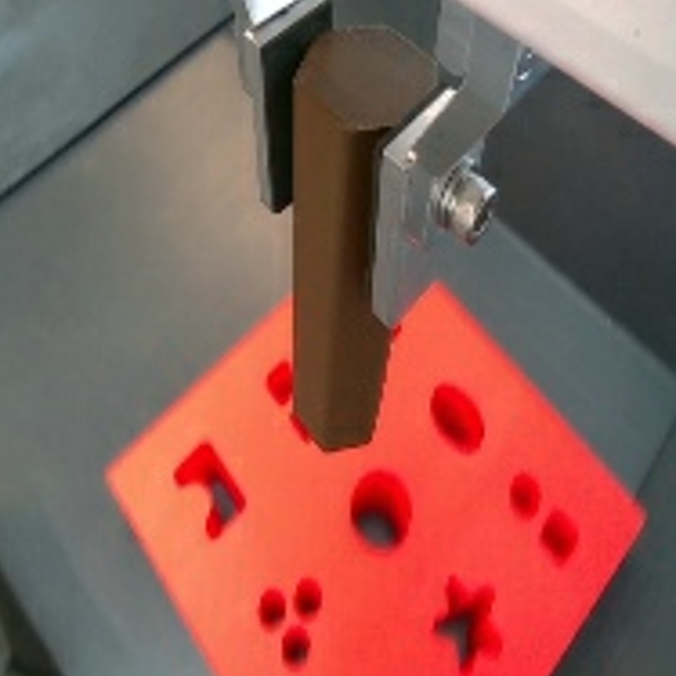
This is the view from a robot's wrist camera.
### Please tell me whether the point at <175, 659> or the point at <352, 63> is farther from the camera.
point at <175, 659>

### What's the camera depth reading for the point at <641, 131>? (Unit: metres) Roughly is fine. Leave out the unit.
0.38

### In terms of depth, which comes first from the camera: the point at <478, 280> or the point at <547, 544>?
point at <547, 544>

### Work out how far the point at <478, 280> is from the point at <641, 131>. (Unit: metres) Roughly is fine. Leave out the unit.
0.14

